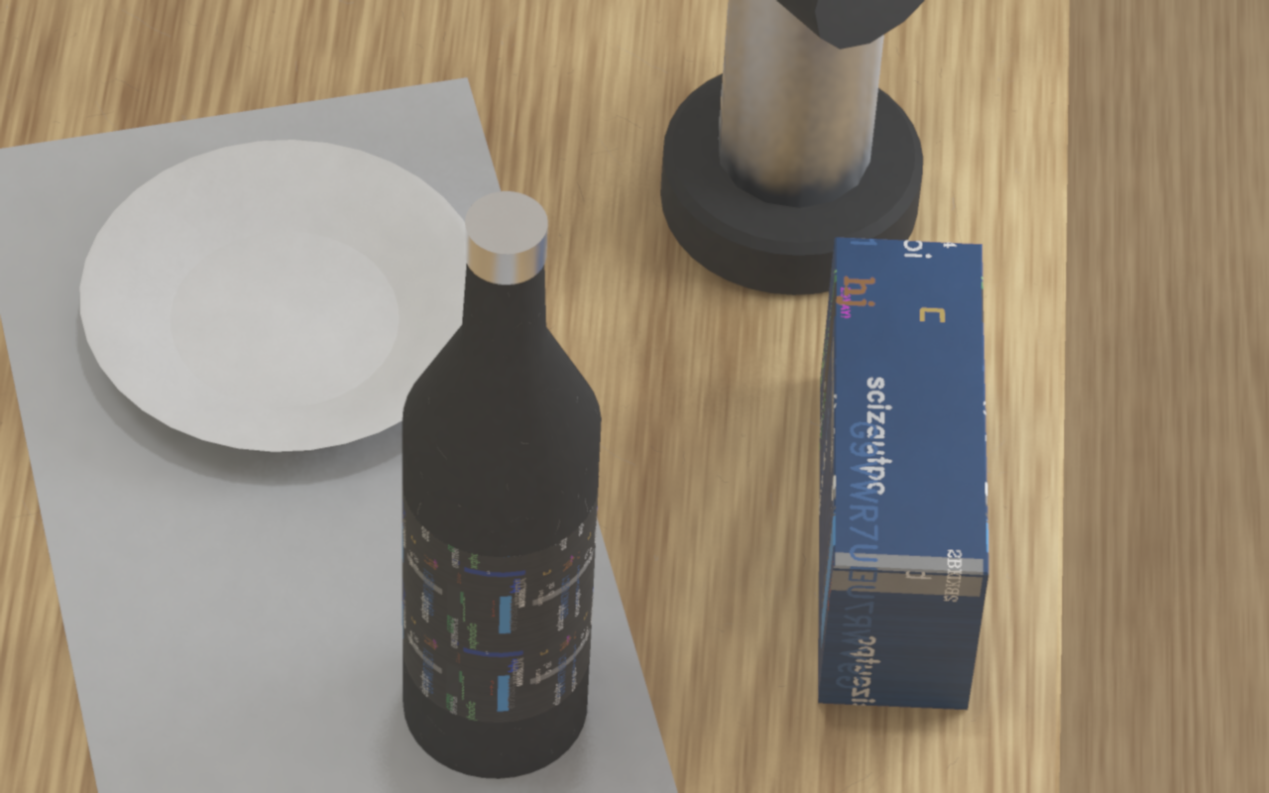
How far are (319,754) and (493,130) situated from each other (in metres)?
0.350

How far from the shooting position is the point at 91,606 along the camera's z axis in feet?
6.531

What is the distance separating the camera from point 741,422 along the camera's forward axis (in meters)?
2.066

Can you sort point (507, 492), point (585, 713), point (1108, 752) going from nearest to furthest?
point (507, 492) → point (585, 713) → point (1108, 752)

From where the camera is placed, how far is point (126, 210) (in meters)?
2.099

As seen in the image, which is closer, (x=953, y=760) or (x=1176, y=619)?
(x=953, y=760)

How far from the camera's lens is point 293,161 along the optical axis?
83.63 inches

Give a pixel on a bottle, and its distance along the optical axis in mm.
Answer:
[499, 517], 1808 mm

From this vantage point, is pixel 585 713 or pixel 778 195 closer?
pixel 585 713

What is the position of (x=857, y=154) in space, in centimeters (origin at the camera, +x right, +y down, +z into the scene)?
(9.7, -10.6, 208.8)

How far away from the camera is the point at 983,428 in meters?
1.947

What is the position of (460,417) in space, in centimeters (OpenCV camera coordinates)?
(-6.5, 0.8, 178.8)

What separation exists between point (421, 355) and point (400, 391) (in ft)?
0.078

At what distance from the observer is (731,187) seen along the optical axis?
2.103 meters

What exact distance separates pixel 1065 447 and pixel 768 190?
2.637 feet

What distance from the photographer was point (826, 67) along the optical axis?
202.9cm

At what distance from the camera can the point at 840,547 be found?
190.6cm

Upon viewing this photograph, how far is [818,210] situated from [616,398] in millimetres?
123
